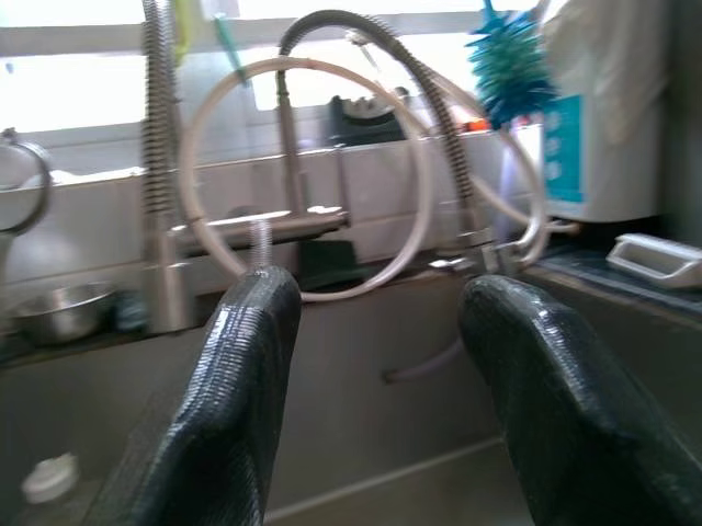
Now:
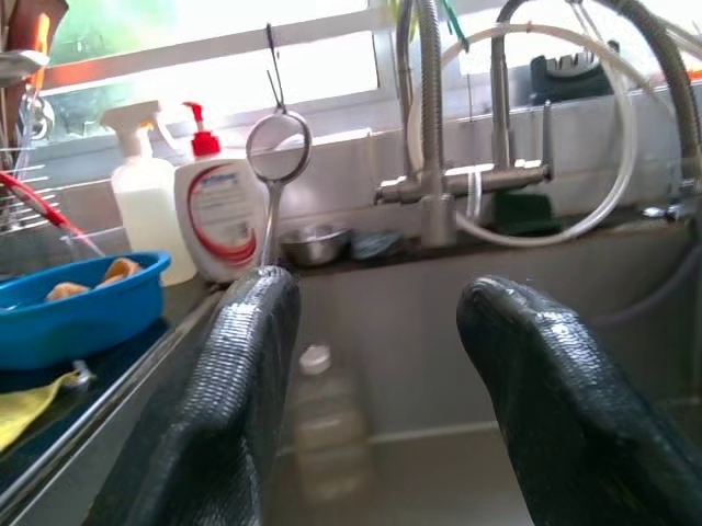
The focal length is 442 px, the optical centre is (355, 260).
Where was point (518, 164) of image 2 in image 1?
[312, 210]
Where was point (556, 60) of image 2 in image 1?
[352, 101]
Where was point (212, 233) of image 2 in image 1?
out of view
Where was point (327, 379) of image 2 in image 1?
[70, 502]
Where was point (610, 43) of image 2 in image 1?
[398, 89]
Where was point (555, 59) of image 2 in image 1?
[350, 100]
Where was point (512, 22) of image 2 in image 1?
[291, 55]
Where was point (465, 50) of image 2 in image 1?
[243, 83]
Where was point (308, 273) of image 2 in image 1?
[53, 354]
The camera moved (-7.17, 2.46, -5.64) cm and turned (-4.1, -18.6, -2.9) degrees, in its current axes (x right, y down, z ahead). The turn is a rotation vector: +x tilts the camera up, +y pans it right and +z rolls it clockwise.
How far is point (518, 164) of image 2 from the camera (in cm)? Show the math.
In image 1: (312, 210)
Lens distortion: small
Corrected for the turn = (312, 210) rotated by (4.1, 18.6, 2.9) degrees = (461, 177)
Parallax in x = 461 - 518 = -57 px
Pixels from centre = 461 - 355 = 106 px
Depth = (focal length · move right - pixels from centre · move ahead) / parallax = (442 · (-7.17) - 106 · (-5.64)) / (-57) = (-3169.14 - (-597.84)) / (-57) = -2571.3 / (-57) = 45.1 cm
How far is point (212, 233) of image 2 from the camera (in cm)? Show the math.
In image 1: out of view, so can't triangulate
Depth by eye ≈ 46.4 cm
